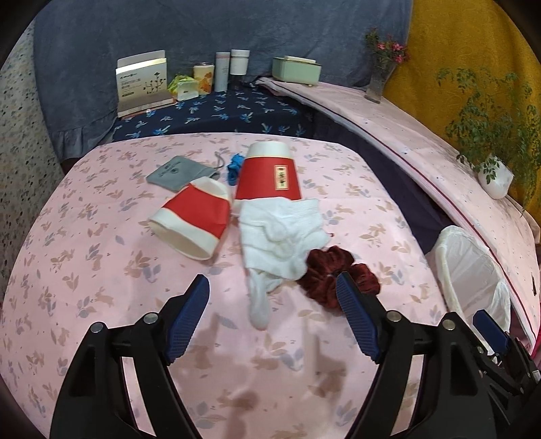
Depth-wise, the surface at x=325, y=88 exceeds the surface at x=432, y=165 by 41.5 centimeters.
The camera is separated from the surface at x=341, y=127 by 67.9 centimeters.
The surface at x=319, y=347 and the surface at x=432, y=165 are 49.5 centimeters apart.
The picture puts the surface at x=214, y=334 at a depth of 15.9 centimeters.
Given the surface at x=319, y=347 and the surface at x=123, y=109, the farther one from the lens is the surface at x=123, y=109.
